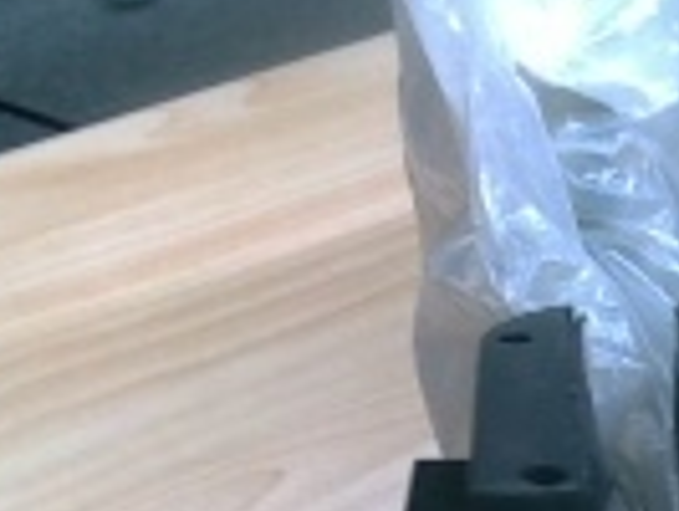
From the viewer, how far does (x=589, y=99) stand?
132 millimetres

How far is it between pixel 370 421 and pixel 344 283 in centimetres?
5.6

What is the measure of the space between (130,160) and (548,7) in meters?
0.305

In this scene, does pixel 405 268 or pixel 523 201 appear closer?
pixel 523 201

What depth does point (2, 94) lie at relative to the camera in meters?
1.483

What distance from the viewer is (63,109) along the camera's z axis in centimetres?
145.5

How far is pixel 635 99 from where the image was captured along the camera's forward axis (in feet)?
0.438

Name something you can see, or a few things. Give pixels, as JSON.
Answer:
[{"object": "clear film", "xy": [584, 109]}]

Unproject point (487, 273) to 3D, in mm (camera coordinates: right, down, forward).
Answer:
(15, 2, 112)

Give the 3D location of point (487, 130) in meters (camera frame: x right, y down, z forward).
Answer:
(0.016, -0.013, 0.121)

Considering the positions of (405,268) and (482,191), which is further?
(405,268)

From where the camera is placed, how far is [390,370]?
1.172ft

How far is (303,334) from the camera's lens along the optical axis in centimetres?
37.0

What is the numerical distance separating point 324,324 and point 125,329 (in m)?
0.065

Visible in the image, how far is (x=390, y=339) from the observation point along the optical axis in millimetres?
365

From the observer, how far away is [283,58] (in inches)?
58.60

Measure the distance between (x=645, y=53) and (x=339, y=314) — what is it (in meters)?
0.242
